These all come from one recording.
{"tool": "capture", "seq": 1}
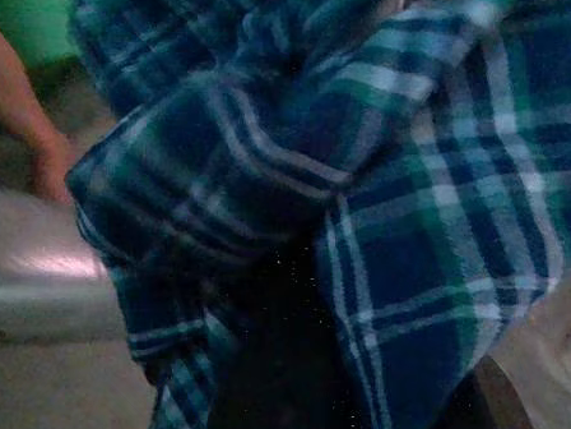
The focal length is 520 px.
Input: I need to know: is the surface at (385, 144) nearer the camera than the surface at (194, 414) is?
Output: yes
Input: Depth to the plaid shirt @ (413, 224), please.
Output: 65 mm
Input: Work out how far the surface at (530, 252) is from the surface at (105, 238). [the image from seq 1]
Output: 62 mm
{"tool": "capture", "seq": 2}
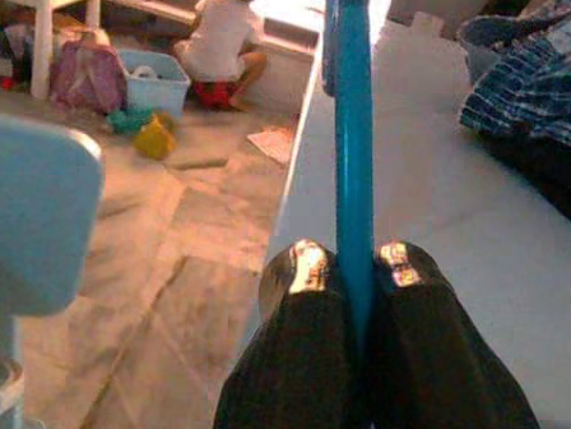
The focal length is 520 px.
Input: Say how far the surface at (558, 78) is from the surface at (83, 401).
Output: 940 mm
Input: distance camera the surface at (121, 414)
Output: 956 mm
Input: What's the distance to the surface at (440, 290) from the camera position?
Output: 75 mm
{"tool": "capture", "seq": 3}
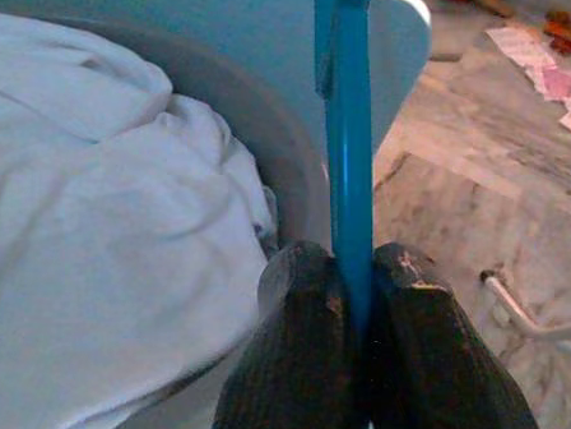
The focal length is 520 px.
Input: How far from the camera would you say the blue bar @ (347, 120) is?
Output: 86 mm
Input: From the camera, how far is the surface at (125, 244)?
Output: 253 mm
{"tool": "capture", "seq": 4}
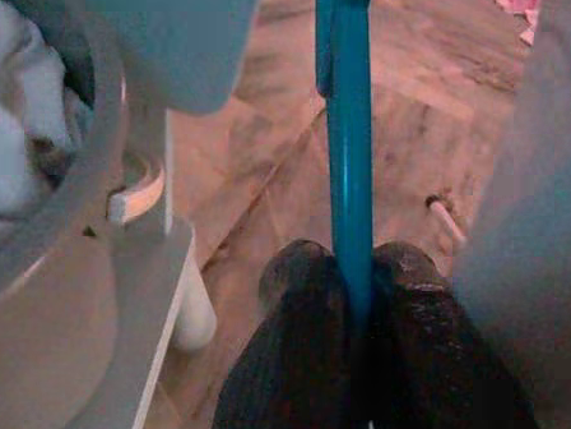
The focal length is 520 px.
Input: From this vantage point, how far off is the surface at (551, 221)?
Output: 66 mm
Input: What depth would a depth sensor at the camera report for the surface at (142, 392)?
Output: 470 mm
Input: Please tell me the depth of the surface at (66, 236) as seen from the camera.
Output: 211 mm
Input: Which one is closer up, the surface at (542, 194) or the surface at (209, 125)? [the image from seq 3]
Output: the surface at (209, 125)
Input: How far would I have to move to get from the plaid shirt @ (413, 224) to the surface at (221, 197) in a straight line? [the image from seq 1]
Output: 26 mm
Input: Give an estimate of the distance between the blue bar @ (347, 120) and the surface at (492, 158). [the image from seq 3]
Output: 1368 mm
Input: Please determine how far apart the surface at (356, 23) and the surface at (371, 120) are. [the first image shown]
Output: 18 mm
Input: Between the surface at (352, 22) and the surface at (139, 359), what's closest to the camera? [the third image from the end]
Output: the surface at (352, 22)
